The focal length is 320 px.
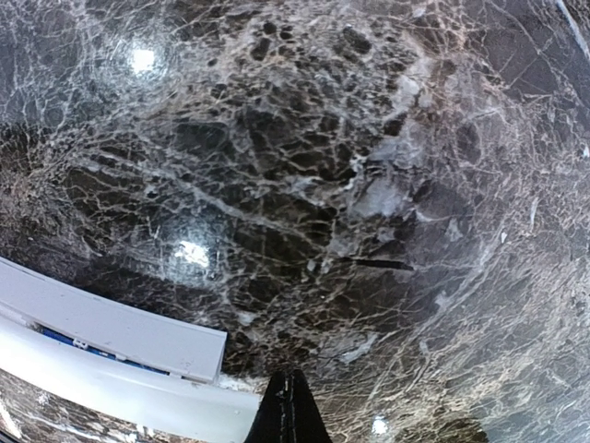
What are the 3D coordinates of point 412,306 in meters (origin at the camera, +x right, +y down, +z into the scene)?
(0.038, 0.026, 0.089)

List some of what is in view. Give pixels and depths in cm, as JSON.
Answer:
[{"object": "remote control", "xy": [120, 395], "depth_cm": 6.6}, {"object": "batteries", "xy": [57, 338], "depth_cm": 6.7}]

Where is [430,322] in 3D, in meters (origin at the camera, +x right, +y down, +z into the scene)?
(0.046, 0.032, 0.091)

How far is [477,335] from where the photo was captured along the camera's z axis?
93 millimetres

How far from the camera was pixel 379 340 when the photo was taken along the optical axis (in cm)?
9.3

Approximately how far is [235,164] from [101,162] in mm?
38

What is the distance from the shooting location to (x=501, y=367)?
10.0cm

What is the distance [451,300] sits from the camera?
88 millimetres

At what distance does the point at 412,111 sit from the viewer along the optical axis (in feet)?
0.231

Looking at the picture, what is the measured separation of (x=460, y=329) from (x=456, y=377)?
0.027 m

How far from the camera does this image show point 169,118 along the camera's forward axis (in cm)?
7.2

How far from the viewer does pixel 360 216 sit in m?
0.080

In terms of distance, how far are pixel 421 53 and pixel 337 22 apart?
0.022 meters

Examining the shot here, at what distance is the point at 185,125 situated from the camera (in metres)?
0.073

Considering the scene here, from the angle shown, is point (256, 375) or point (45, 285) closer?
point (45, 285)

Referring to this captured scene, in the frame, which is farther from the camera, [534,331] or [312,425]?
[534,331]

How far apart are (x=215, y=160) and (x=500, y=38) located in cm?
8.4
